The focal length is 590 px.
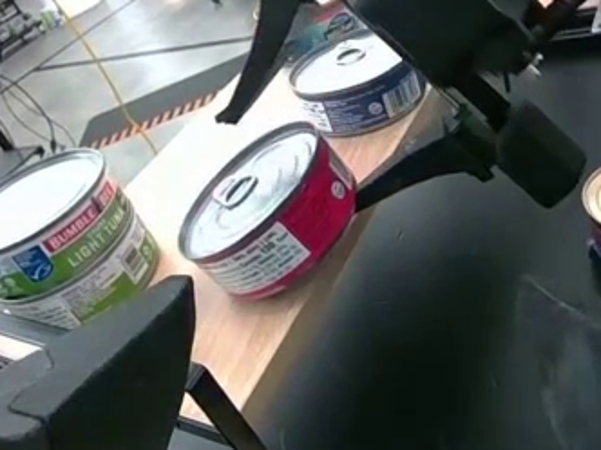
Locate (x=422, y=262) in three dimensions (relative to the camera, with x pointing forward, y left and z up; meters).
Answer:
(0.467, -0.097, -0.030)

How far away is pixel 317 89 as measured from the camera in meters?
0.355

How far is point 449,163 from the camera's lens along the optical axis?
0.817ft

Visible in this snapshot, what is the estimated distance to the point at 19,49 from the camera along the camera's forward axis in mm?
4746

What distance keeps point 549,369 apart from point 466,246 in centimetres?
37.9

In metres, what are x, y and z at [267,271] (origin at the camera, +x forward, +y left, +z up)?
(0.259, 0.015, -0.020)

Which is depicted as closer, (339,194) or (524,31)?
(524,31)

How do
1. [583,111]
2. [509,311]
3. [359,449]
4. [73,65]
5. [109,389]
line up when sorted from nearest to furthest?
[109,389], [359,449], [509,311], [583,111], [73,65]

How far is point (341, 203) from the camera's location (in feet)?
0.866

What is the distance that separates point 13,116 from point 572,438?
13.767 ft

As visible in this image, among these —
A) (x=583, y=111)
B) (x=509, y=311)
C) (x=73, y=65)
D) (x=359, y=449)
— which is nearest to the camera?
(x=359, y=449)

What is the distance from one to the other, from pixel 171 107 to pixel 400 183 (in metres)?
2.929

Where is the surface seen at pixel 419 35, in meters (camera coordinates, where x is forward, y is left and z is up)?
(0.182, -0.038, 0.060)

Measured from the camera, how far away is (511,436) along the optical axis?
338 mm

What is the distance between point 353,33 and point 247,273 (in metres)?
0.221

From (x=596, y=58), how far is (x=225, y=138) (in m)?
0.413

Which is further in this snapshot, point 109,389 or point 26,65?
point 26,65

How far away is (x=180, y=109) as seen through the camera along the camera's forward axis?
2.969 meters

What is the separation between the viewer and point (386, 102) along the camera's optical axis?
343 mm

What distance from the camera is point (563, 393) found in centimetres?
9.1

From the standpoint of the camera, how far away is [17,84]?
13.758ft

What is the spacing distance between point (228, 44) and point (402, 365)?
3.313m

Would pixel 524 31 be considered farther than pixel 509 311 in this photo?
No
